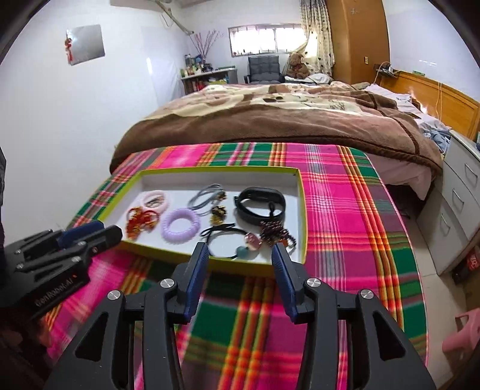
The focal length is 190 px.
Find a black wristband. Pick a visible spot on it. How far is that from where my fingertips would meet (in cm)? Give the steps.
Where the fingertips would meet: at (240, 252), depth ≈ 12.9 cm
Black wristband: at (259, 194), depth ≈ 24.0 cm
Ahead = object depth − fingertip depth = 24.0 − 12.9 = 11.1 cm
Right of the fingertips ≈ 2.6 cm
Down from the fingertips ≈ -4.6 cm
Straight-line distance = √(ahead² + right² + down²) = √(11.1² + 2.6² + (-4.6)²) = 12.3 cm
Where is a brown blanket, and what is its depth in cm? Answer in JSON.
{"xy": [364, 121], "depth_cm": 61.6}
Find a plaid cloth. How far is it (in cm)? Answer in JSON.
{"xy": [240, 340], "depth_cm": 12.6}
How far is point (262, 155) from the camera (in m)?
0.35
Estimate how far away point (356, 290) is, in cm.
13.9
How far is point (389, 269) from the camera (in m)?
0.14
